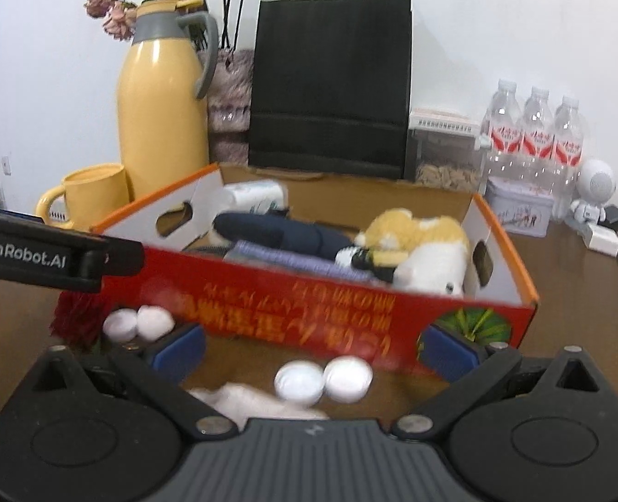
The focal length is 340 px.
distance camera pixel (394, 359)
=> Approximately 21.0 centimeters.
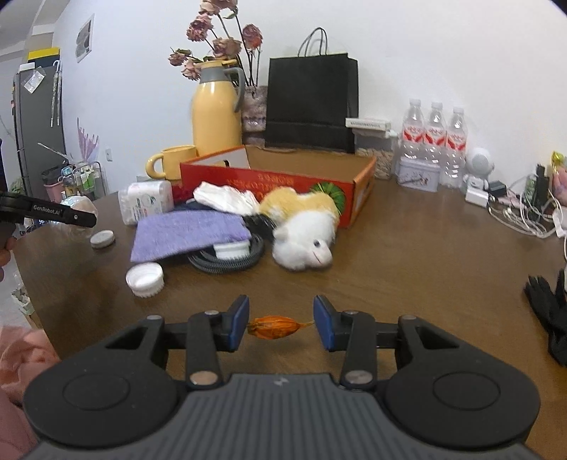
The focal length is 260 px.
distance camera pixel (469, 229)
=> Approximately 38.1 centimeters.
